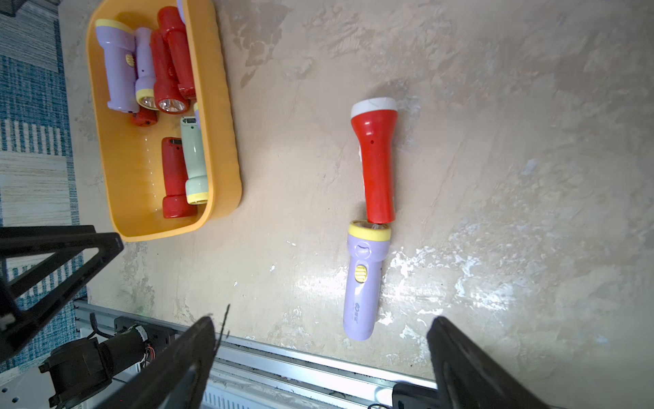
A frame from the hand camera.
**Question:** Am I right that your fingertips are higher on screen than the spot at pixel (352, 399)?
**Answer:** Yes.

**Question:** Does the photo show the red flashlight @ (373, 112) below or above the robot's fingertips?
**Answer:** The red flashlight @ (373, 112) appears above the robot's fingertips in the photo.

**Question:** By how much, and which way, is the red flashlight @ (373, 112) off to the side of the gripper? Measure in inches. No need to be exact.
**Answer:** Just about 2 in to the right.

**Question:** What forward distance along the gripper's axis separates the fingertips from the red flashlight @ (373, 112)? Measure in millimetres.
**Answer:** Around 172 mm to go.

